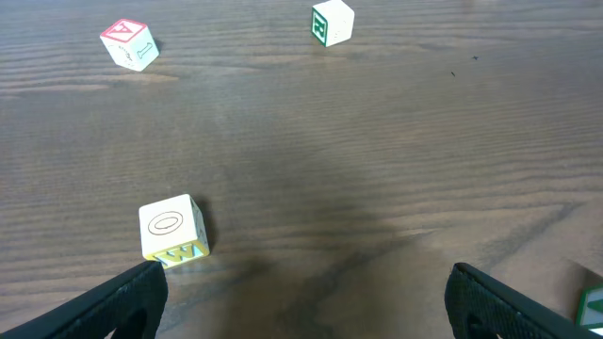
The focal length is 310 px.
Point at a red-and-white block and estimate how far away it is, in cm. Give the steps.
Position in the image: (126, 38)
Endpoints: (111, 56), (150, 33)
Apparent span = sqrt((150 - 111)^2 + (56 - 33)^2) = 45 px
Real span ≈ 4.1 cm
Depth = focal length * real span / apparent span = 310 * 4.1 / 45 = 28.2 cm
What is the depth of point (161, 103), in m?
0.262
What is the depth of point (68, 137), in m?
0.240
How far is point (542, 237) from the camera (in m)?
0.202
